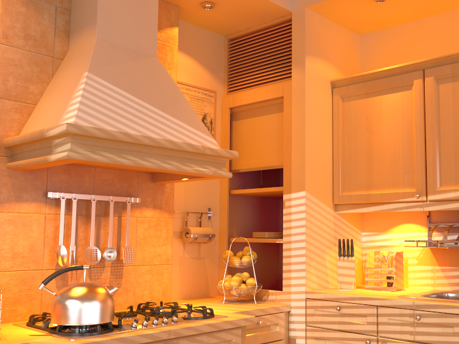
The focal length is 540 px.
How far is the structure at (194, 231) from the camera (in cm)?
328.6
